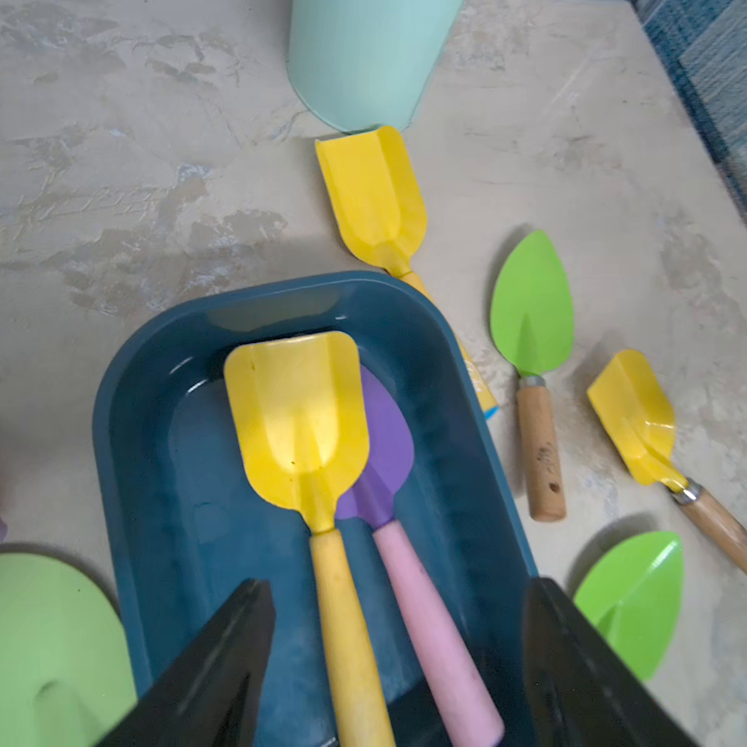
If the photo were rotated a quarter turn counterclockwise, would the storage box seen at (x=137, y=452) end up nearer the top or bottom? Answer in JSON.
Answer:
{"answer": "bottom"}
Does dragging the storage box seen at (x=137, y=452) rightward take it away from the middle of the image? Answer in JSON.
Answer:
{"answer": "no"}
